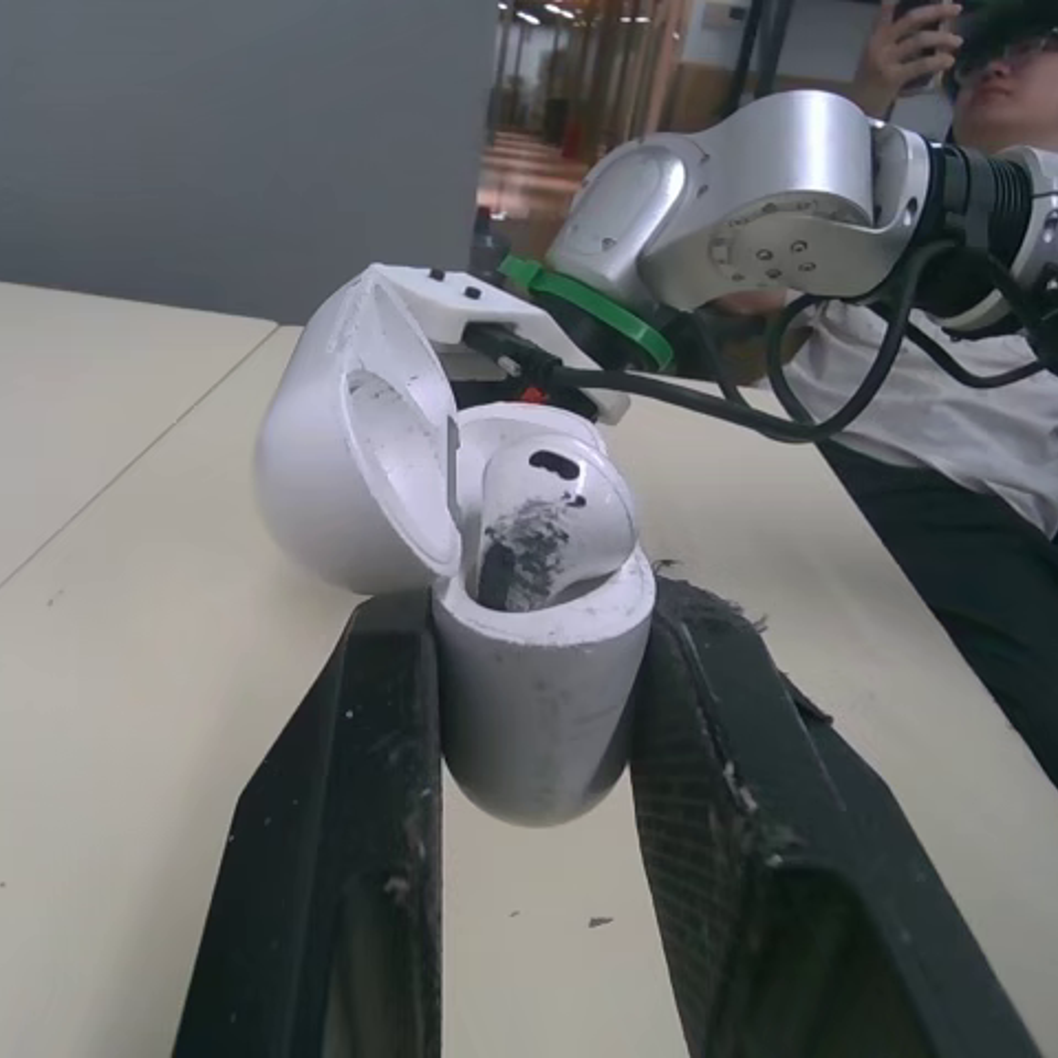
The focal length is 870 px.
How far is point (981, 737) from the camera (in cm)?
30.9
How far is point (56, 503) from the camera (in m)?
0.38
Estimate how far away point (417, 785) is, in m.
0.06
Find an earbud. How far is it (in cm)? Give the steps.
Pixel: (558, 512)
Edge pixels: (552, 603), (565, 434)
Size in pixels = √((565 - 552)² + (603 - 434)²) = 169 px
True size ≈ 1.6 cm
Depth = focal length × true size / size in pixels = 870 × 1.6 / 169 = 8.2 cm
